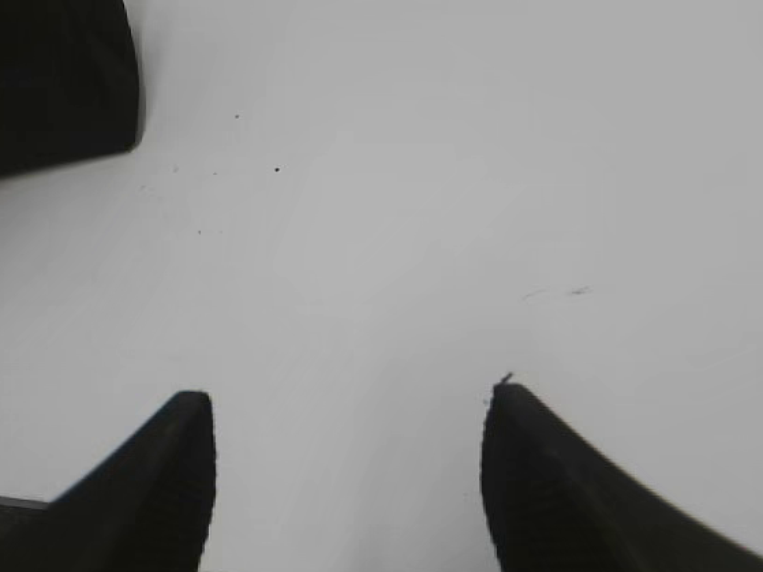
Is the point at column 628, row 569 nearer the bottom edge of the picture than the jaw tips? Yep
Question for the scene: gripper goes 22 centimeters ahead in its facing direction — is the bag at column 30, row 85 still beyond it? Yep
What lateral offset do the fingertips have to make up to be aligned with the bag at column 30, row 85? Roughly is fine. Left: 20 centimeters
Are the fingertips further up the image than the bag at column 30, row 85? Nope
